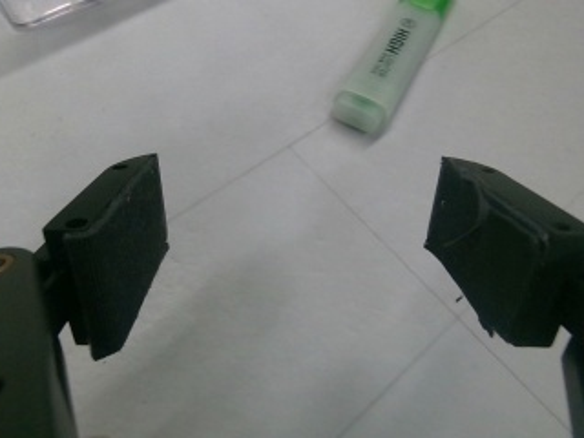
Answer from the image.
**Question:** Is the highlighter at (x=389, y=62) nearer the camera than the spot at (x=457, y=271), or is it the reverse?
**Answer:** Going with the spot at (x=457, y=271).

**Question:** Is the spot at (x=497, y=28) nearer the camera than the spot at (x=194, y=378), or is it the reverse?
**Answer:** Going with the spot at (x=194, y=378).

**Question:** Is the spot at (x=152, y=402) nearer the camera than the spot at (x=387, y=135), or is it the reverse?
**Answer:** Going with the spot at (x=152, y=402).

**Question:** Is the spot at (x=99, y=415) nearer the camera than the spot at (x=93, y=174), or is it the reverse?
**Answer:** Going with the spot at (x=99, y=415).

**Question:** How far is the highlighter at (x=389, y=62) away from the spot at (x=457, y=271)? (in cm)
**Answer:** About 11.6 cm.

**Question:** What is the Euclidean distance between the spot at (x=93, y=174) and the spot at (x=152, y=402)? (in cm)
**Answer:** About 9.0 cm.

